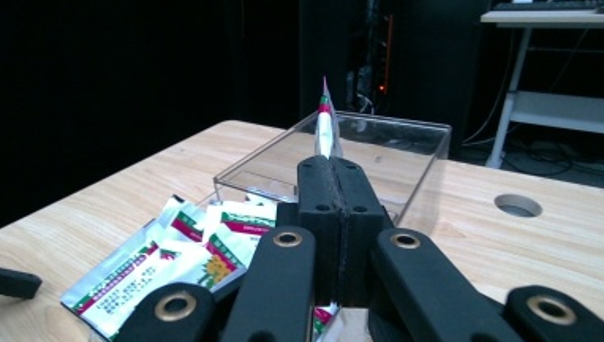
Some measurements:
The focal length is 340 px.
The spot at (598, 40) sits 1.51 metres from the camera.
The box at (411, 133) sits 0.36 metres from the camera.
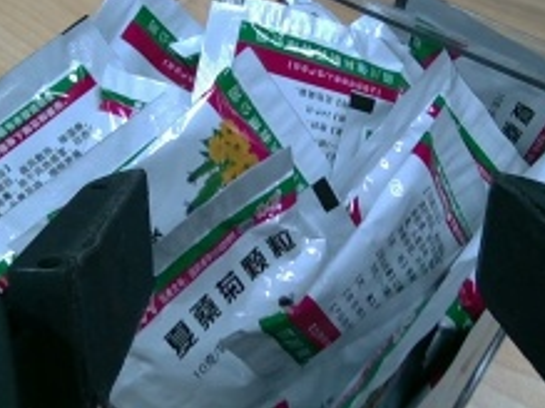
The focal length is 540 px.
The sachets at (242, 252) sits 0.14 metres from the camera.
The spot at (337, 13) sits 0.18 metres from the camera.
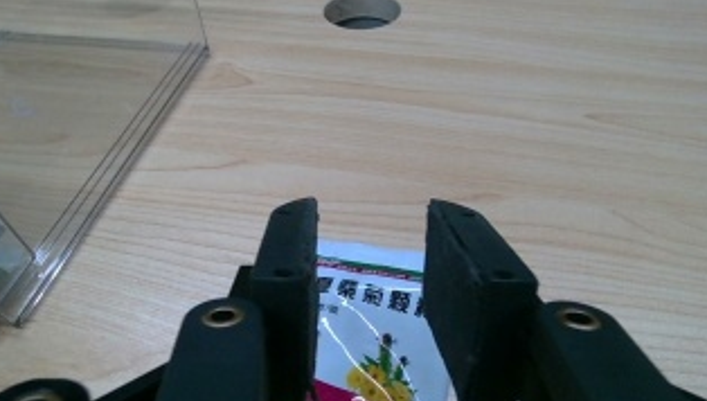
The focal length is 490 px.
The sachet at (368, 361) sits 0.15 metres from the camera.
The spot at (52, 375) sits 0.16 metres from the camera.
